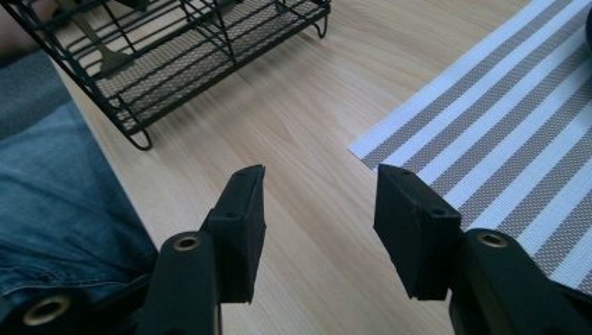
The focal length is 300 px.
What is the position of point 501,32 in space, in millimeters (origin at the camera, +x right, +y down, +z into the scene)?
(184, -120, 269)

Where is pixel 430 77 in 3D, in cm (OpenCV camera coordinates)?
(11.2, -7.5, 25.1)

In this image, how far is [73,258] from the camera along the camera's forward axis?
0.984ft

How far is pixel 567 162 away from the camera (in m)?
0.20

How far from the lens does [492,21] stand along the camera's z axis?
0.911 ft

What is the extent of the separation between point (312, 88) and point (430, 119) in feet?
0.32

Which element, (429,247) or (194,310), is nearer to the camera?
(194,310)

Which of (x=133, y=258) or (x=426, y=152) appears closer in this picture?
(x=426, y=152)

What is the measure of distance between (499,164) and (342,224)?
115 millimetres

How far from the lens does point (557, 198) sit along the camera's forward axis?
0.19 m

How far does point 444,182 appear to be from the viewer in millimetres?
202

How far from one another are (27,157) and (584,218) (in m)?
0.48

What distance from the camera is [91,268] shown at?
0.990ft

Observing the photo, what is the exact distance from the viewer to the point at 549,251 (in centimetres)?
17.3

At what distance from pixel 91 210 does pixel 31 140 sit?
10.3 cm

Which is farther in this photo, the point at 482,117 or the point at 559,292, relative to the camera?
the point at 482,117

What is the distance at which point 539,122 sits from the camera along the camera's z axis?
21.7cm
